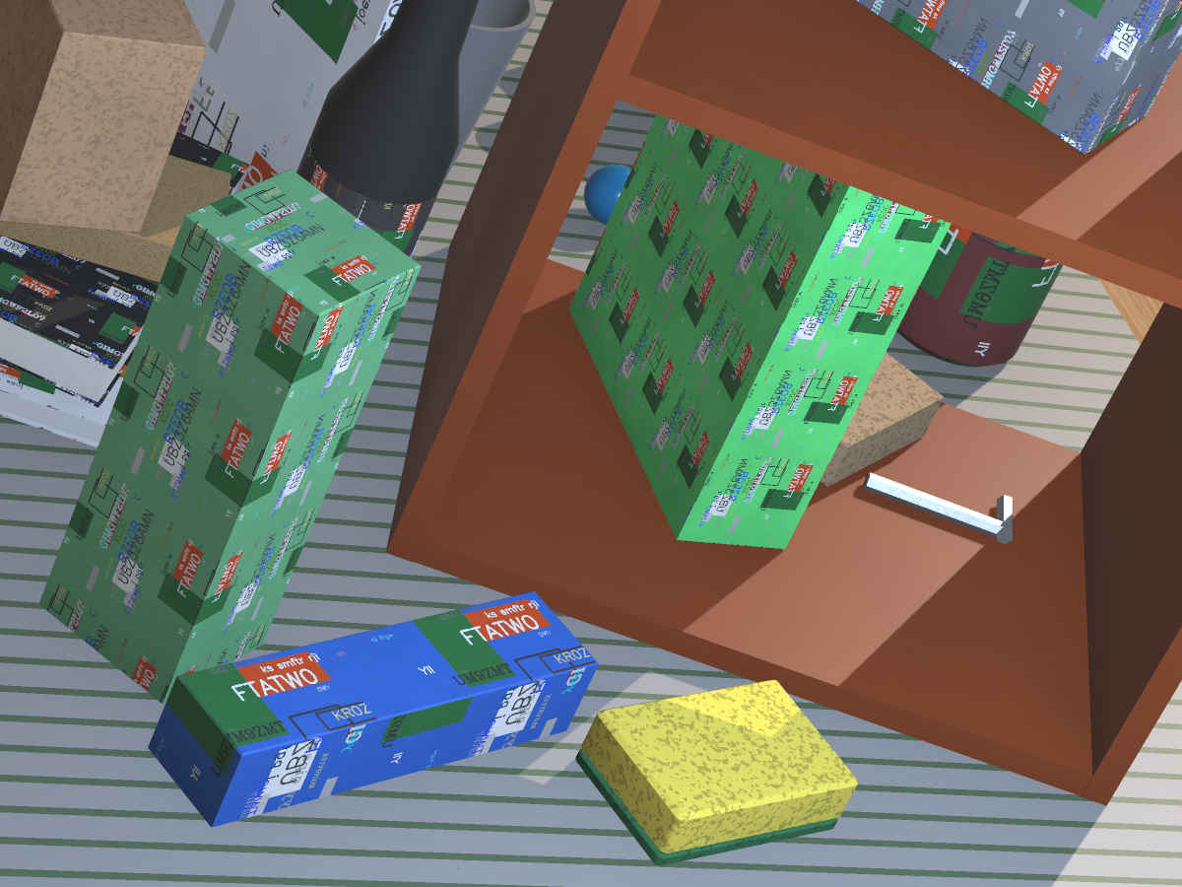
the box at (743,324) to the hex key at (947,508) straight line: 0.6 ft
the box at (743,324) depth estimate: 5.7 ft
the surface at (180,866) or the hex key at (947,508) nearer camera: The surface at (180,866)
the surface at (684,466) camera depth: 5.8 ft
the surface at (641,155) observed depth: 6.0 ft
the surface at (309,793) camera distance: 5.1 ft
